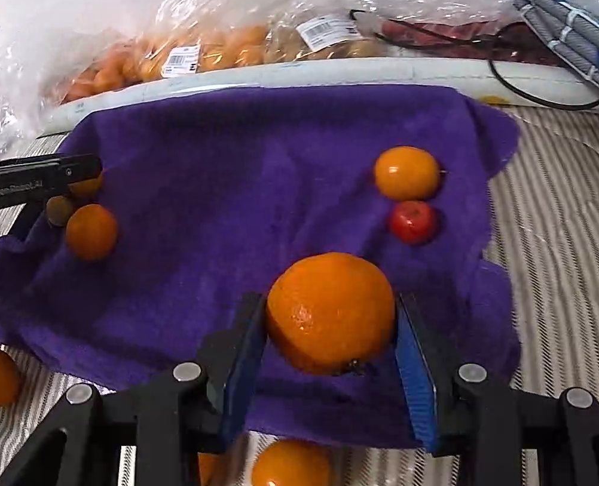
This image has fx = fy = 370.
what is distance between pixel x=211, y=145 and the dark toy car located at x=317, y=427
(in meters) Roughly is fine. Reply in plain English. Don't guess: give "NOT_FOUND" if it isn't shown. NOT_FOUND
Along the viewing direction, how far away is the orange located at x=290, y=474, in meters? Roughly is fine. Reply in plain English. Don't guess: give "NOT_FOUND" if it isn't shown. Relative to the camera, the orange located at x=290, y=474 sits at a depth of 0.12 m.
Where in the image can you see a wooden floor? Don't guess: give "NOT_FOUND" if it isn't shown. NOT_FOUND
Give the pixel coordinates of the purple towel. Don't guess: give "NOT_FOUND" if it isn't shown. x=227, y=234
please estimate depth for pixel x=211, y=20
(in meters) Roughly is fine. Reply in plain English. The range from the camera to pixel x=211, y=20 is 0.35 m.
